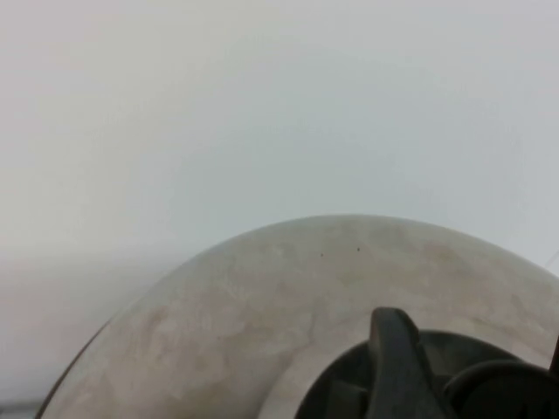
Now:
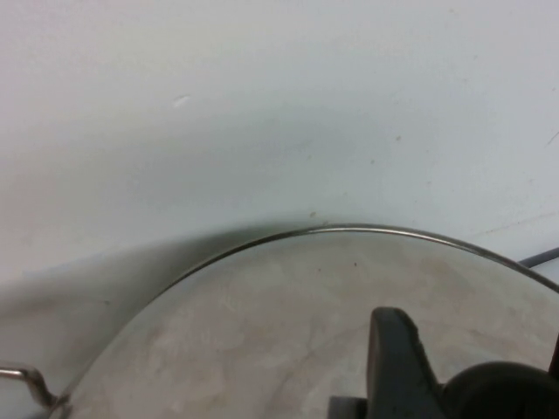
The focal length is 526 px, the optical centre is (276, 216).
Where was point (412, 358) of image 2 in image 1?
on the gripper
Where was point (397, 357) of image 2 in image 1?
on the gripper
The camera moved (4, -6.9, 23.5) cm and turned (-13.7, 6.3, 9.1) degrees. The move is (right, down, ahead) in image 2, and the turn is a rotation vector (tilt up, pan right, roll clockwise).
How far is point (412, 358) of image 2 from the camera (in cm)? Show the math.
In image 1: it moves with the camera, so can't triangulate
Estimated depth ≈ 8.9 cm
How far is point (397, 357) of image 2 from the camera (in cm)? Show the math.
In image 1: it moves with the camera, so can't triangulate
Estimated depth ≈ 8.9 cm
